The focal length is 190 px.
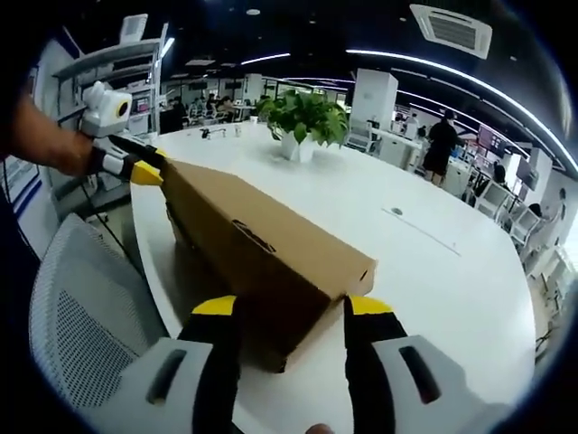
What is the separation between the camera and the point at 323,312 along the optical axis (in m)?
0.083

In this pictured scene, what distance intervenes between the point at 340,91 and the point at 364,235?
6665 mm

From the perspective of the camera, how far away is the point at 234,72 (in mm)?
5361

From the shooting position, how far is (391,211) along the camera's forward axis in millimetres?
507

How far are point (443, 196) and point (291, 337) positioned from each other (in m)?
0.980

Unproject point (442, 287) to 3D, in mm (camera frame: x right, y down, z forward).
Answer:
(312, 150, 272)

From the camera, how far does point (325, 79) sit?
512.3cm

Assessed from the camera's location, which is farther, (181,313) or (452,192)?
(452,192)

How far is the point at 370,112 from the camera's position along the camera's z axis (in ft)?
15.294

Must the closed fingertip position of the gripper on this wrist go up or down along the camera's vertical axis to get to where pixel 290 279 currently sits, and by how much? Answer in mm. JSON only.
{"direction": "up", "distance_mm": 21}

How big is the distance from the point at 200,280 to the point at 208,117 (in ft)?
21.577

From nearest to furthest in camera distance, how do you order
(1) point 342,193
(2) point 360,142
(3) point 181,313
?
(3) point 181,313 < (1) point 342,193 < (2) point 360,142

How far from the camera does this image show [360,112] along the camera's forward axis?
15.897 ft

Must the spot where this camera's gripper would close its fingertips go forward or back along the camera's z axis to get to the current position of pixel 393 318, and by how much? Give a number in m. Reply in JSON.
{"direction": "back", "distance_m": 0.055}

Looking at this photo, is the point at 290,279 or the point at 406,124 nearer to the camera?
the point at 290,279

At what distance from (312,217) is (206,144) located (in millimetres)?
809

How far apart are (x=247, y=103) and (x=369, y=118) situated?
13.428ft

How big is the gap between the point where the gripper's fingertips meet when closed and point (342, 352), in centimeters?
14.6

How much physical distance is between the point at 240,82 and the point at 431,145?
6528 mm

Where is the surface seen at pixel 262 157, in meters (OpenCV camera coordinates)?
(-0.115, -0.234, 0.773)

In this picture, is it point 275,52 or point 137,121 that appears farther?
point 275,52

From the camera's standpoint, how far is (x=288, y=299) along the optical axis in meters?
0.094

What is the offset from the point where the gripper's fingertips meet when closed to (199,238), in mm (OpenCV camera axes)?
(-91, -34, 26)

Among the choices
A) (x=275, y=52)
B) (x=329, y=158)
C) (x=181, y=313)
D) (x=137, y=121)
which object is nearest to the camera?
(x=181, y=313)

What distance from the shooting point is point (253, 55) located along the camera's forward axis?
434.3cm

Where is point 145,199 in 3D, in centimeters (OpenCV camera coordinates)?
(-40.8, -4.0, 42.7)

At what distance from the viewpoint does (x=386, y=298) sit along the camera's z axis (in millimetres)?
260
